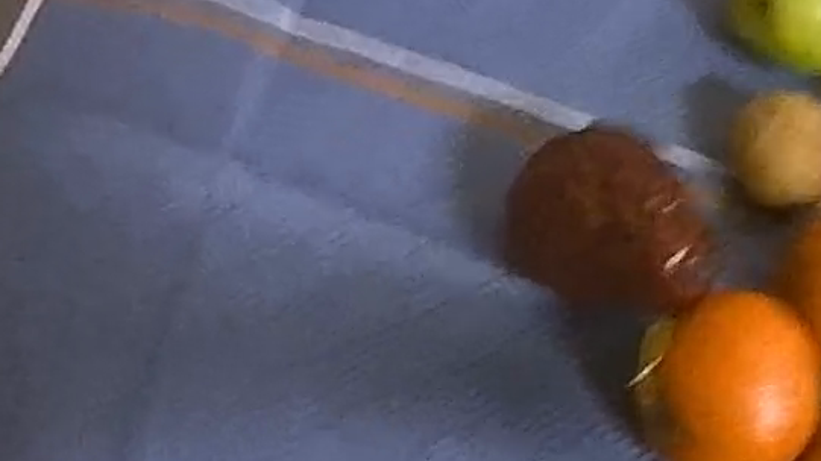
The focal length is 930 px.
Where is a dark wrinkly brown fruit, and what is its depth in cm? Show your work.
Pixel: (609, 223)
Opposite edges: (521, 167), (709, 290)
Span in the image = √((709 − 521)² + (290 − 167)²) = 225 px
True span ≈ 4.1 cm
Depth = focal length × true span ÷ span in the image = 930 × 4.1 ÷ 225 = 16.9 cm
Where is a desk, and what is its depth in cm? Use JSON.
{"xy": [181, 93], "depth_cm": 18.8}
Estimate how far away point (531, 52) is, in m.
0.206
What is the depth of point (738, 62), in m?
0.215
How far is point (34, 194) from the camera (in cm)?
17.5
